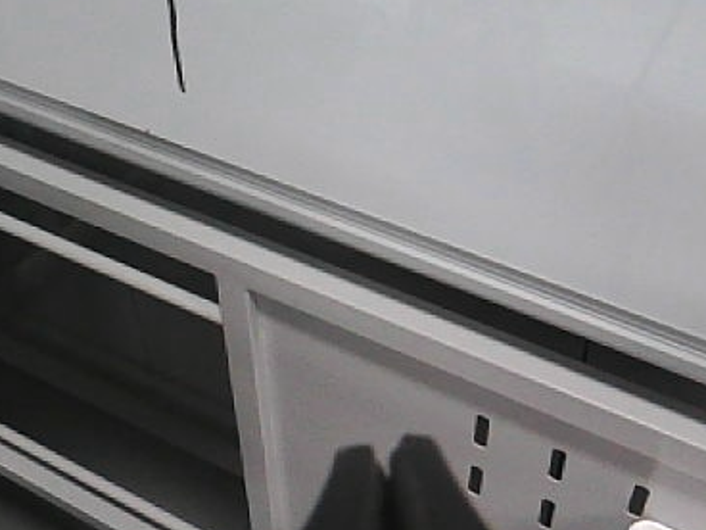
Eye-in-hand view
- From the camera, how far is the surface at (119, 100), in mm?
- Roughly 437 mm.
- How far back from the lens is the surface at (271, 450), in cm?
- Roughly 56.1 cm from the viewpoint.
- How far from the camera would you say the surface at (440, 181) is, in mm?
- 364 mm, roughly.
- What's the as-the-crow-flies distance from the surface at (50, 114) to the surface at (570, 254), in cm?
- It's about 26.7 cm.
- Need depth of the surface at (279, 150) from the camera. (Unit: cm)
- Estimated at 40.1 cm.
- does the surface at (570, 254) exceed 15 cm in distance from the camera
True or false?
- True.
